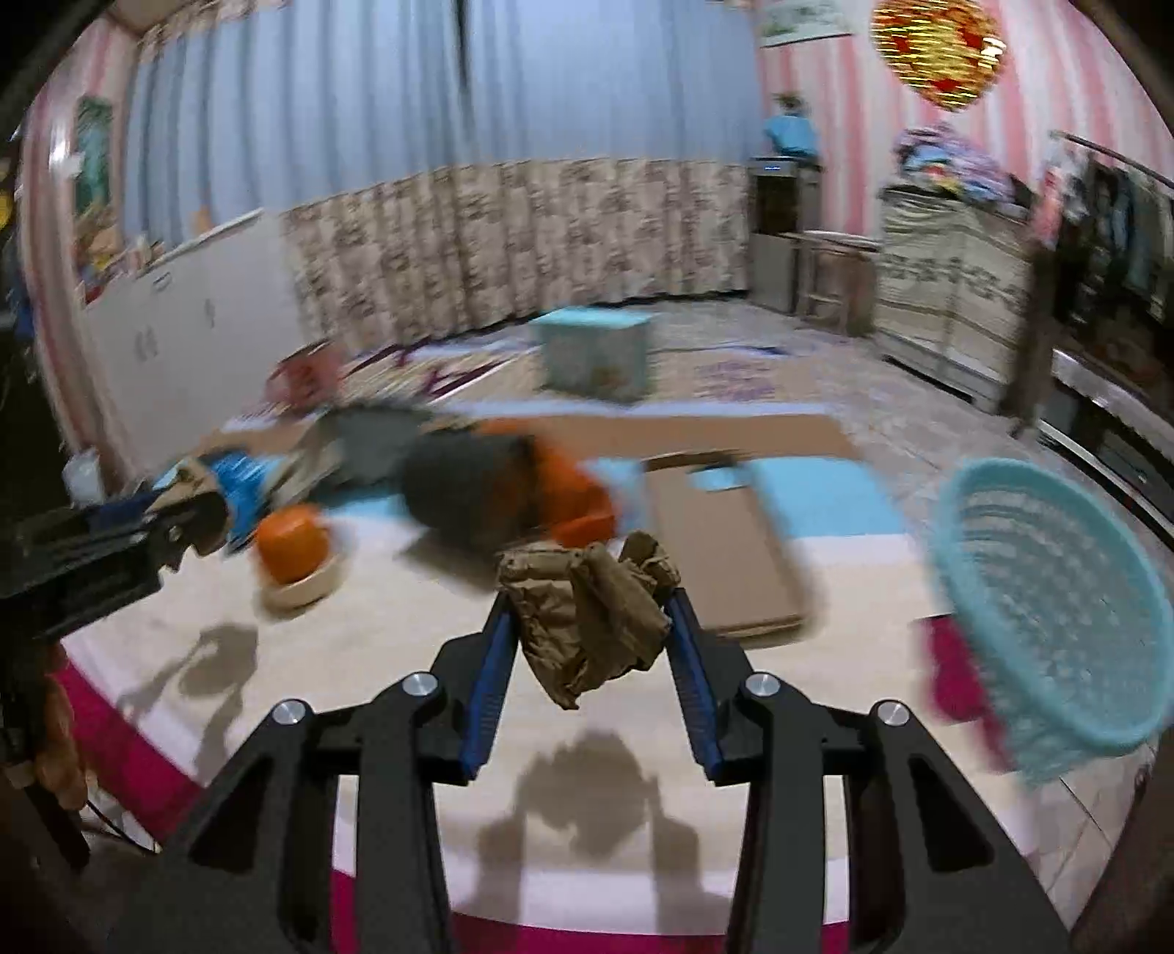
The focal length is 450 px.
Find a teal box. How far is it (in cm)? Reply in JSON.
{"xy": [594, 353], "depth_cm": 39.7}
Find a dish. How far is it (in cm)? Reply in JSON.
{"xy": [301, 592], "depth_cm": 20.8}
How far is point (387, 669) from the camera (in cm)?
17.8
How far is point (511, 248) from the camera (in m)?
2.226
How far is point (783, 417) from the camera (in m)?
0.356
